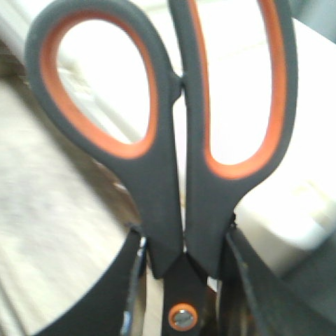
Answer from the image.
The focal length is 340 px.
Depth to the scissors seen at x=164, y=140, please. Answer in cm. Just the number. 10.0
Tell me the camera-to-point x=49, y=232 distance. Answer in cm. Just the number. 28.8
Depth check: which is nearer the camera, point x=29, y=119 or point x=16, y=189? point x=16, y=189
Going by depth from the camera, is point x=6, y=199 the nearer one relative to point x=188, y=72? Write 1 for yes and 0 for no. 0
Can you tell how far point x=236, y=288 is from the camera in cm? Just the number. 8.0
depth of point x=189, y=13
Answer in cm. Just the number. 9.0
